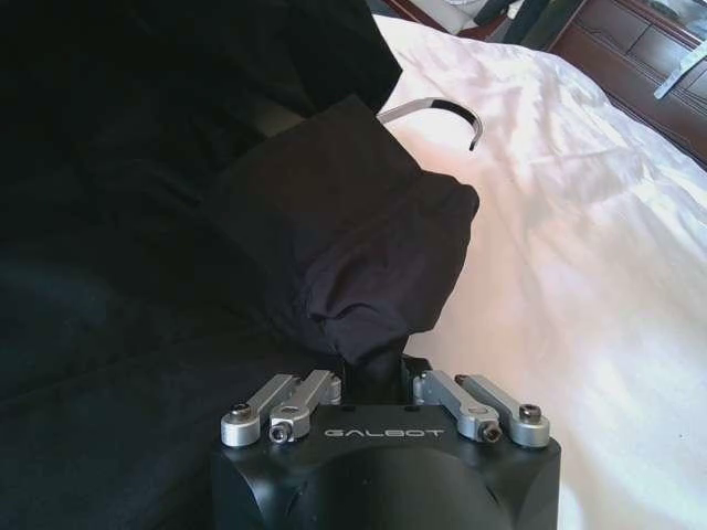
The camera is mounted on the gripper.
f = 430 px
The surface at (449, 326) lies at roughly 12 in from the camera.
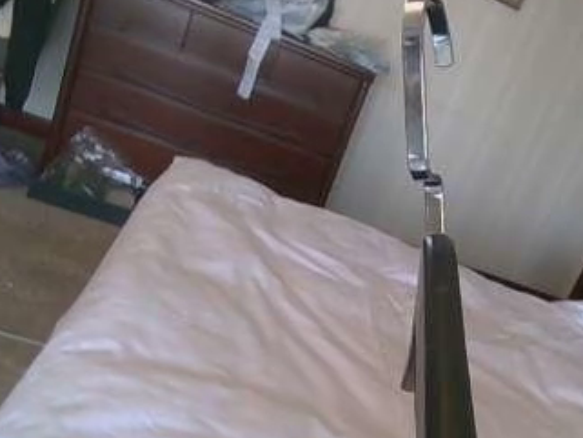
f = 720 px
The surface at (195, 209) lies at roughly 57 in from the camera.
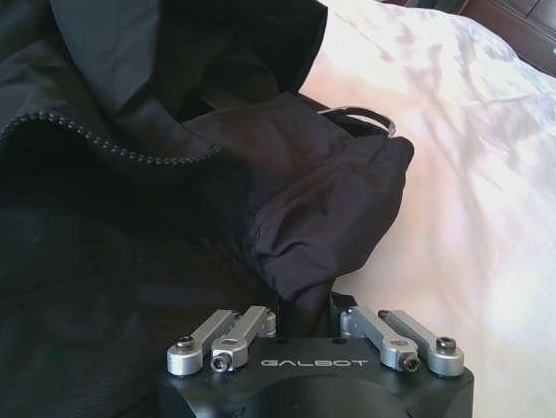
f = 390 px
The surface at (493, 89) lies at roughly 29 in from the camera.
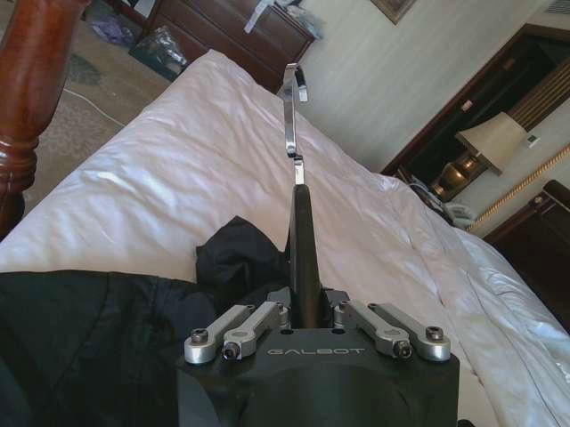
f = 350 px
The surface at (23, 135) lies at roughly 25 in from the camera.
